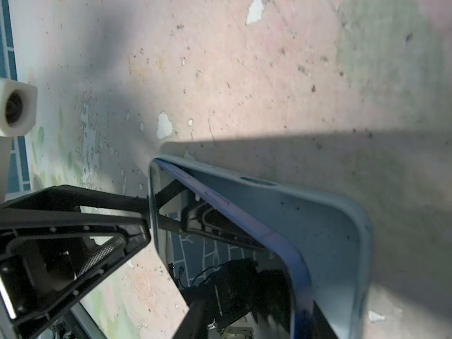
Within 1.6 cm, is the end effector aimed at the pale blue phone case at (327, 237)? Return a boolean.
false
Along the direction of approach, how far does the pale blue phone case at (327, 237) lie ahead of the tips? Reply in plain English.
Ignoring sideways offset, the pale blue phone case at (327, 237) is ahead of the fingertips along the approach axis by 2.8 cm.
